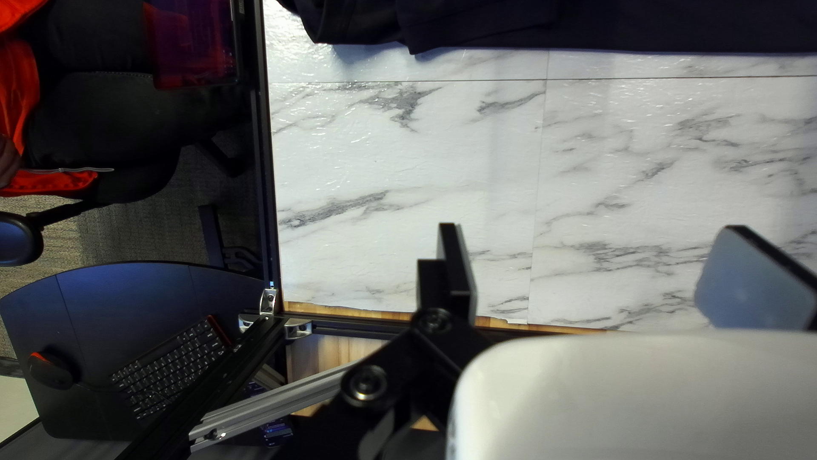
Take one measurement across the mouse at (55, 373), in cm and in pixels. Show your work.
Physical span ≈ 10.1 cm
Endpoints: (28, 357), (72, 384)
Span in pixels = √((72 − 28)² + (384 − 357)²) = 52 px
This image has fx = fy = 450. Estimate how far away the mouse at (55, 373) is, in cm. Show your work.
Depth = focal length × physical span / span in pixels = 450 × 10.1 / 52 = 87.4 cm
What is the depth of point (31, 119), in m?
0.898
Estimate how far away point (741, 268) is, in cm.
13.2
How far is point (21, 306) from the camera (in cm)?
92.0
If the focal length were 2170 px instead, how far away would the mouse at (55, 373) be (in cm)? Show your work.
Depth = focal length × physical span / span in pixels = 2170 × 10.1 / 52 = 421.5 cm
